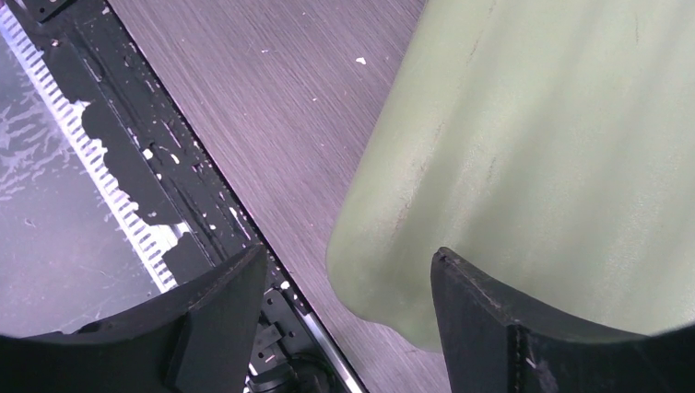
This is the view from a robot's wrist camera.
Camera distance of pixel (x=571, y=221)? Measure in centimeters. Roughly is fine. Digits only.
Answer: 15
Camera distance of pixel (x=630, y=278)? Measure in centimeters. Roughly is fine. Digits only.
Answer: 15
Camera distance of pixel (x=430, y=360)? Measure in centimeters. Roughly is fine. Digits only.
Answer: 39
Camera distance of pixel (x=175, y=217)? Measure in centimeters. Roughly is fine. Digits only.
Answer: 44
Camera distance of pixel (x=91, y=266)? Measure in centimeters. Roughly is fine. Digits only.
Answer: 45
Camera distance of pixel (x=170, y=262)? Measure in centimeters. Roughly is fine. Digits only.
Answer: 44
